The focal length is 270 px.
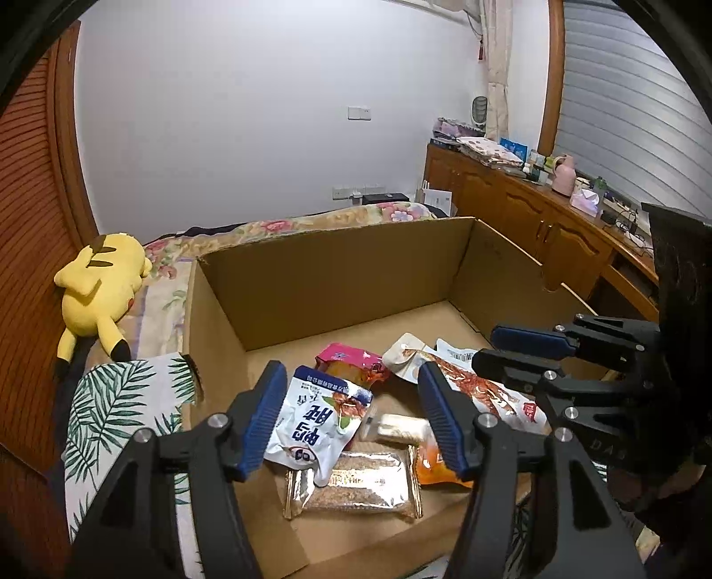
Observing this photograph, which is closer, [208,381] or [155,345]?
[208,381]

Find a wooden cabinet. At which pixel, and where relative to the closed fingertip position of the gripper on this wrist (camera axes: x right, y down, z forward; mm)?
[534,214], offset (957, -465, 1038)

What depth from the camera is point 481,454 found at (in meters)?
0.065

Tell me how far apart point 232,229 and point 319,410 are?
3.397ft

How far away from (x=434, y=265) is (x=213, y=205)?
173.5 cm

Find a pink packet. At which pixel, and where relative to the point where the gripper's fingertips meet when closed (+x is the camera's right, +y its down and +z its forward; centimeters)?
(352,361), offset (-0.1, 2.6, 12.0)

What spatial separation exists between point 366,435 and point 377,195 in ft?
6.512

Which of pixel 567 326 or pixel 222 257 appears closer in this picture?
pixel 567 326

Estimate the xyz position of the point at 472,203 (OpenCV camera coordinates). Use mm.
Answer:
(781, -606, 1607)

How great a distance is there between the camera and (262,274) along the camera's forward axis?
22.7 centimetres

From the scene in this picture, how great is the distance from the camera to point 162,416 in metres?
0.198

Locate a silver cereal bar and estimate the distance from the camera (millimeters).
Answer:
(356, 486), 166 millimeters

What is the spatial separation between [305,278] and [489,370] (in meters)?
0.174

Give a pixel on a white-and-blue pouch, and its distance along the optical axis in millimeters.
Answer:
[312, 423], 188 millimeters

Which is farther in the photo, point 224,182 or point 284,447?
point 224,182

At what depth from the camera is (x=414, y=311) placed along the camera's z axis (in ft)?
1.123

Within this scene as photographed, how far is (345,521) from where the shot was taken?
153 mm

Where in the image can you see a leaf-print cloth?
(120, 410)

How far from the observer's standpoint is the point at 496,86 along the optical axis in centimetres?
126.4

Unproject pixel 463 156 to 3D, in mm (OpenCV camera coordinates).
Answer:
(730, -926, 1551)

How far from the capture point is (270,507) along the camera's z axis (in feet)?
0.440

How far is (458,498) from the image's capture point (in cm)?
16.6

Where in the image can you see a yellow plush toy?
[100, 290]
